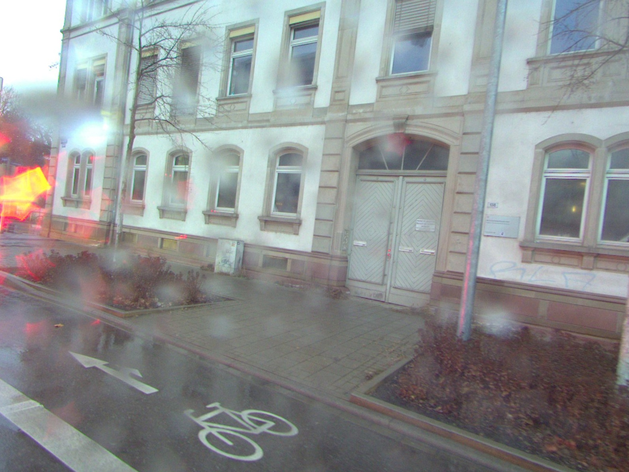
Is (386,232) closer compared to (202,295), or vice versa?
(202,295)

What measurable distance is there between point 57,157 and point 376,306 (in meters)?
16.7

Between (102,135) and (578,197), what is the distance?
16.7 meters

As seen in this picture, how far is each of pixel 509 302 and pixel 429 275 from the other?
1916 millimetres

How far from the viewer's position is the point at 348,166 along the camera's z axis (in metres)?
10.2

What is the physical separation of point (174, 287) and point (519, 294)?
6.97 metres

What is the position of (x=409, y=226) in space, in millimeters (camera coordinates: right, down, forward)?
(2382, -225, 9703)

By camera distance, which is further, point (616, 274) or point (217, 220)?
point (217, 220)

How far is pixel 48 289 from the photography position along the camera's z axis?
726 cm

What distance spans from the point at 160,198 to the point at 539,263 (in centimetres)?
1221

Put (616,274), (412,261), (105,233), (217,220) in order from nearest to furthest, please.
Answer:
(616,274) < (412,261) < (217,220) < (105,233)

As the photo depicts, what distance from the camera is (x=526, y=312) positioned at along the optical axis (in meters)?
7.77

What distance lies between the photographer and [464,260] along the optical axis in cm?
843

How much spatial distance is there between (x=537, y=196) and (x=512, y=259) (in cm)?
132

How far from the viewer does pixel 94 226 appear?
16.1 meters

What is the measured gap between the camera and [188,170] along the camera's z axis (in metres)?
13.8

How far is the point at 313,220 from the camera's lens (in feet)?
35.0

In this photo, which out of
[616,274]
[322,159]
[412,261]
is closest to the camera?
[616,274]

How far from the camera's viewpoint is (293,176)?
37.1 feet

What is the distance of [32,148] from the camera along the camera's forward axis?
1529cm

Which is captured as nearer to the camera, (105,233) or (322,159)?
(322,159)

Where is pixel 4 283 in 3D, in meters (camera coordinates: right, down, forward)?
(-6.19, 0.92, 7.76)

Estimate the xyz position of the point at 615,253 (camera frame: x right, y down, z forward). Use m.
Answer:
(5.48, 0.31, 7.03)
